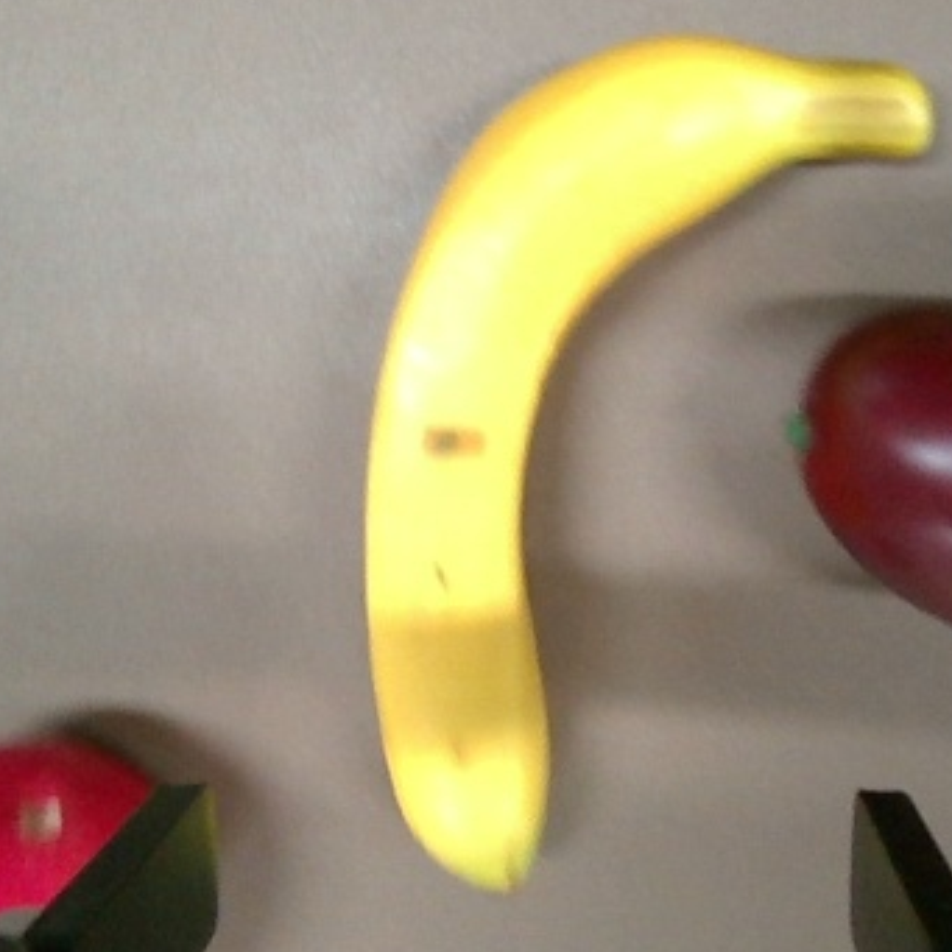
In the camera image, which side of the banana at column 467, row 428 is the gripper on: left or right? Right.
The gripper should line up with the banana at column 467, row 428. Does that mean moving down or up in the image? Up.
